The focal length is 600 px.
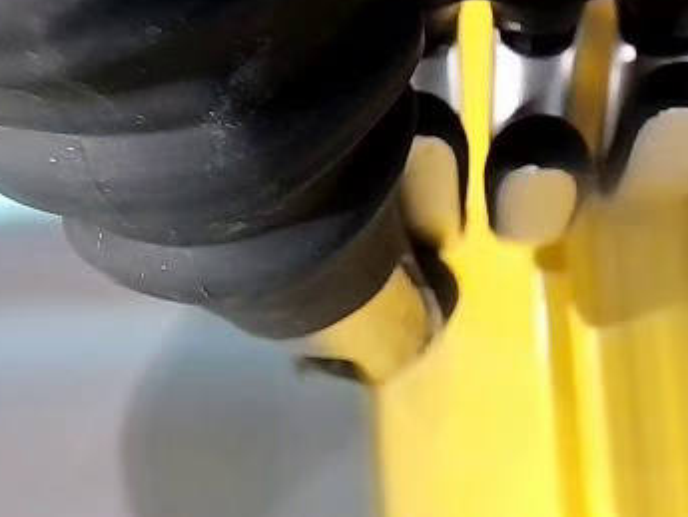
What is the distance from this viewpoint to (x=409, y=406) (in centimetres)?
29.7

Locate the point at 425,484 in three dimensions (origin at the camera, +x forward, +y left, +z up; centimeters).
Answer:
(27.1, -3.7, -10.2)

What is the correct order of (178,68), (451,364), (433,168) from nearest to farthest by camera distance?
1. (178,68)
2. (433,168)
3. (451,364)

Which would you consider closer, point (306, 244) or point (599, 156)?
point (306, 244)

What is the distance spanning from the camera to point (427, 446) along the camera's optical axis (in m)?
0.266

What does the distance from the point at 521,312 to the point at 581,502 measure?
1.87 inches

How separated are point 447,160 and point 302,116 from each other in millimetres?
58

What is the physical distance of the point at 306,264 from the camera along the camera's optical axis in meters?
0.072

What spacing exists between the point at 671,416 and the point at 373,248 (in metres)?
0.099

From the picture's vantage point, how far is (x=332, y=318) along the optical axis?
0.091m

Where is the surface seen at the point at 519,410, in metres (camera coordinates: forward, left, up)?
(0.159, -0.047, -0.041)

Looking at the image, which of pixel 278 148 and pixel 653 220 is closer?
pixel 278 148

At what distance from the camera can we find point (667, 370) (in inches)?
5.33

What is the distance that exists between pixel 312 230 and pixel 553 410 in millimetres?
96

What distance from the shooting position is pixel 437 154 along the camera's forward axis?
10.9 cm

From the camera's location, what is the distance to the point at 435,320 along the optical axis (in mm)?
121

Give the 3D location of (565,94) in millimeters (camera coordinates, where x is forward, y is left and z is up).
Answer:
(114, -44, 32)

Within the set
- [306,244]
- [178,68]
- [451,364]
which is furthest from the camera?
[451,364]

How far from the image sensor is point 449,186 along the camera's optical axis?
0.114m

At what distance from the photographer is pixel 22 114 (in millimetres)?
57

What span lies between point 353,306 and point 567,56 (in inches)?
2.51

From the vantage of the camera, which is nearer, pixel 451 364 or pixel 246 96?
pixel 246 96

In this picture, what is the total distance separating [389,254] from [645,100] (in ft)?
0.178
